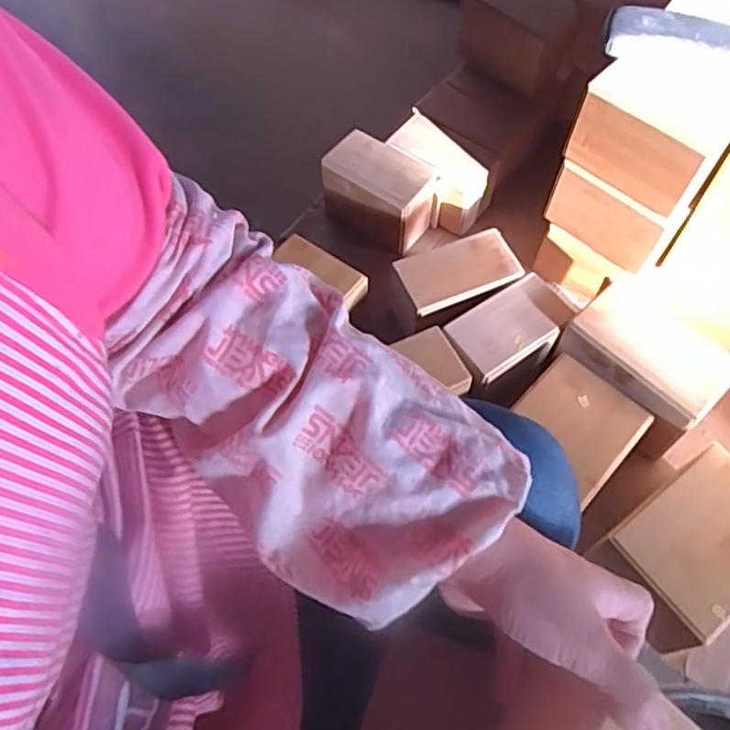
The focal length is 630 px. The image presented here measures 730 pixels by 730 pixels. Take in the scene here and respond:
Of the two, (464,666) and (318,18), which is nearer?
(464,666)

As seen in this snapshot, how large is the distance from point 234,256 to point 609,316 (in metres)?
0.518

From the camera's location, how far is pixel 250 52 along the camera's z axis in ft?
4.783

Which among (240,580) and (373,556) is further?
(240,580)

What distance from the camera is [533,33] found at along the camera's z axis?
849mm

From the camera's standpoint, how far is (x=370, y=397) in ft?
1.025

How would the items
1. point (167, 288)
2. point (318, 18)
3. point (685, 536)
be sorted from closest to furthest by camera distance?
point (167, 288) < point (685, 536) < point (318, 18)

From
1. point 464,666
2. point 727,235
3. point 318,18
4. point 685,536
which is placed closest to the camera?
point 464,666

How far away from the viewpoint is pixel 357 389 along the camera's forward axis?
0.315m

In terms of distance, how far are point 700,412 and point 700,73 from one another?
0.349 meters

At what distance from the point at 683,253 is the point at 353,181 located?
426 millimetres

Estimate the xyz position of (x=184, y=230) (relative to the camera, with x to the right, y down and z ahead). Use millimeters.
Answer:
(-88, -66, 309)

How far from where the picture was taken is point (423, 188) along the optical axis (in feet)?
2.696

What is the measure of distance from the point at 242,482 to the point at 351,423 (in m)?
0.069

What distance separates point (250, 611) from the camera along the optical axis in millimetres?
430

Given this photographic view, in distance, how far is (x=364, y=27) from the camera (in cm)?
138.4

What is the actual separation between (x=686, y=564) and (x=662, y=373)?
0.644 ft

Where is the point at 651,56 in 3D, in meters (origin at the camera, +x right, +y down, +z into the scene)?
(0.295, -0.318, 0.628)

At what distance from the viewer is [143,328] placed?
31.8 centimetres

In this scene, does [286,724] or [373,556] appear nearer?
[373,556]

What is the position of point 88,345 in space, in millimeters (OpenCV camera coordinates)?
(-110, -8, 256)

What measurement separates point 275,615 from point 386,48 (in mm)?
1263

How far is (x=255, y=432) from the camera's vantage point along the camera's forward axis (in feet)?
1.016
